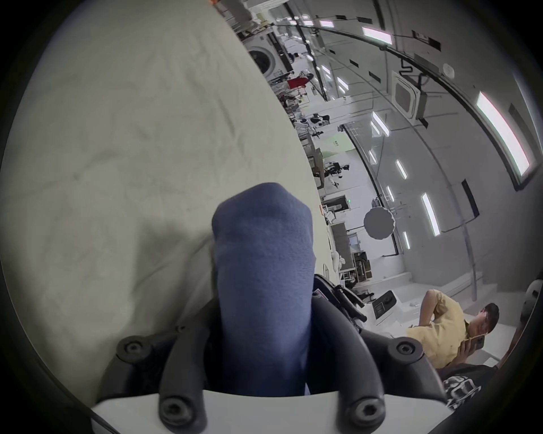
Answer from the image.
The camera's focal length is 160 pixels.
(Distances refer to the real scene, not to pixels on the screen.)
The Euclidean distance from the spot at (353, 96) to the spot at (314, 110) measures 2.12 m.
The estimated depth of the spot at (389, 117) from the camera is 5.70 m.
The z-distance from the camera to the spot at (356, 103) is 5.37 m.
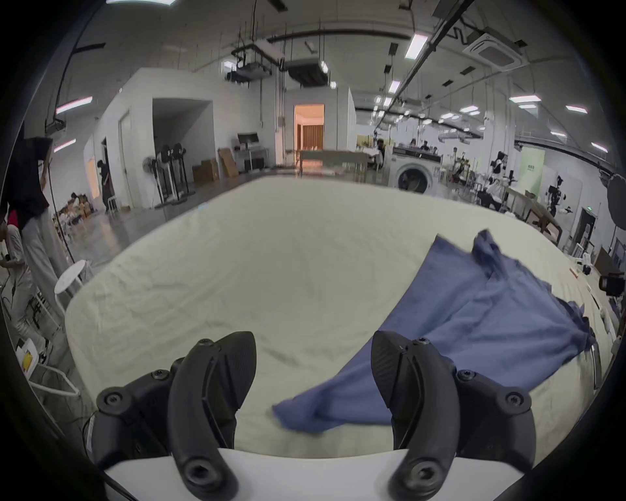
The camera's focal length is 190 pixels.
The Euclidean distance from the spot at (346, 275) to the spot at (337, 96) measures 7.28 m.
The estimated depth of the spot at (337, 96) from the camera is 5.01 m.
The z-distance from the camera to the spot at (421, 221) is 0.52 m.
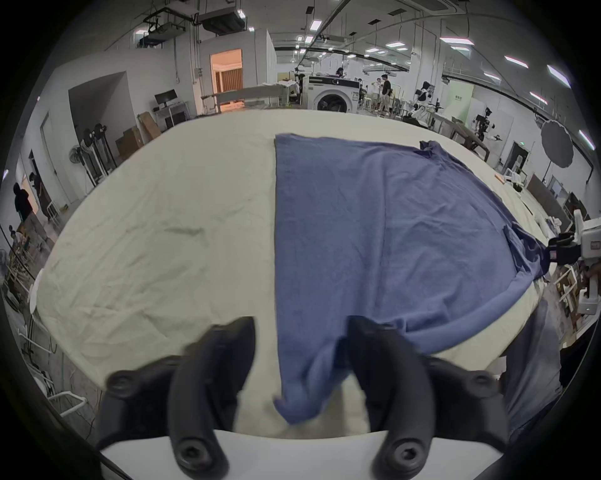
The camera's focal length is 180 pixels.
The Euclidean distance from the spot at (171, 152) to the spot at (411, 137) measures 0.87 m.
The estimated depth of the spot at (186, 160) from the camera is 0.32 m.
The z-distance from the camera to the spot at (265, 132) is 0.44 m.
